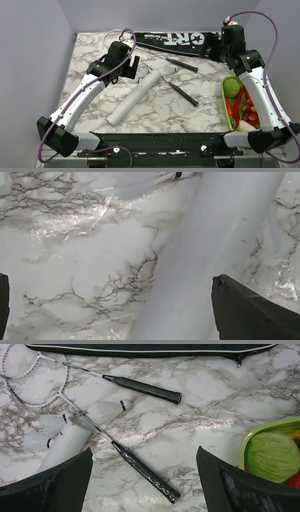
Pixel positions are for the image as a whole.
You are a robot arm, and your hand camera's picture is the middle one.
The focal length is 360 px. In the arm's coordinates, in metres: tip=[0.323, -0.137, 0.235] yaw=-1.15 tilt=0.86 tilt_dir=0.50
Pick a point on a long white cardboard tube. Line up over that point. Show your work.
Long white cardboard tube: pixel (214, 258)
Going straight down, the gripper lands at: (140, 249)
Gap right in the picture ≈ 0.066 m
Gap up in the picture ≈ -0.004 m
Picture right, in the arm's axes = (cos(yaw), sin(yaw)) = (cos(-1.15), sin(-1.15)) = (0.408, -0.913)
Picture up, in the arm's axes = (-sin(yaw), cos(yaw)) = (0.913, 0.408)
Move = gap right * picture right + gap up * picture up = 0.066 * (0.408, -0.913) + (-0.004) * (0.913, 0.408) = (0.023, -0.062) m
New position = tip + move = (0.323, -0.137) + (0.023, -0.062) = (0.346, -0.199) m
Length of the move = sqrt(0.023^2 + (-0.062)^2) = 0.066 m
Lined up to begin with (within 0.02 m)? 0.066 >= 0.02, so no
